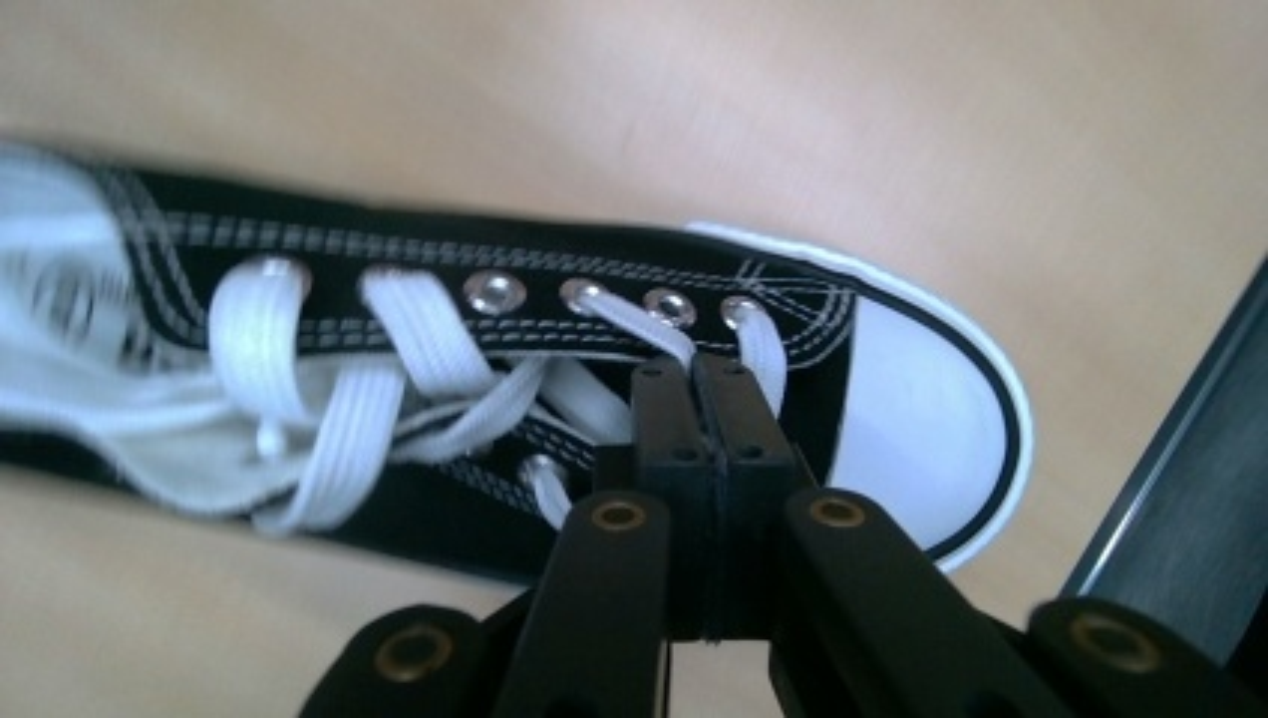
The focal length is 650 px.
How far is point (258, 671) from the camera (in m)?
0.17
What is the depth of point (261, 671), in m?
0.17
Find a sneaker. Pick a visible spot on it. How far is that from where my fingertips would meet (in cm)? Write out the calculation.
Where the fingertips would meet: at (684, 396), depth ≈ 11.2 cm
Sneaker: at (315, 366), depth ≈ 10.9 cm
Ahead = object depth - fingertip depth = 10.9 - 11.2 = -0.3 cm
Right of the fingertips ≈ -6.2 cm
Down from the fingertips ≈ -0.5 cm
Straight-line distance = sqrt(ahead^2 + right^2 + down^2) = sqrt((-0.3)^2 + (-6.2)^2 + (-0.5)^2) = 6.2 cm
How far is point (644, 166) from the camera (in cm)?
17.8
